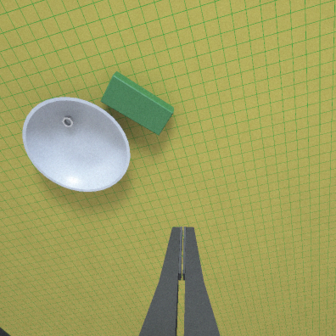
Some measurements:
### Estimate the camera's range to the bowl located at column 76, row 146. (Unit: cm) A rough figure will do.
31 centimetres

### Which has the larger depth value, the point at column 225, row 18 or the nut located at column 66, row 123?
the nut located at column 66, row 123

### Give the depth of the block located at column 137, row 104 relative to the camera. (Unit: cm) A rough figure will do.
27 centimetres

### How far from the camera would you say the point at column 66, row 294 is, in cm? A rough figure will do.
45 centimetres

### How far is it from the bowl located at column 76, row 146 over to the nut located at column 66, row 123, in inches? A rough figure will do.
1 inch

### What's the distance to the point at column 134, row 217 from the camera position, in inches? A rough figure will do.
14 inches

